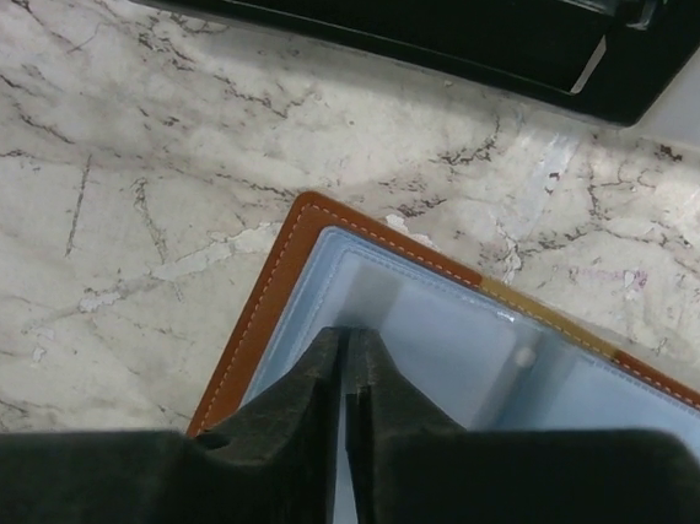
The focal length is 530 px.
To be in the horizontal centre of the wrist-camera image, the card holder at pixel (504, 362) would need to be nudged to the left.
Toward the card holder at pixel (504, 362), the brown leather wallet at pixel (319, 214) must move in the image in this vertical direction: down.
To place the brown leather wallet at pixel (319, 214) at the card holder at pixel (504, 362), the robot would have to move it horizontally to the right in the image.
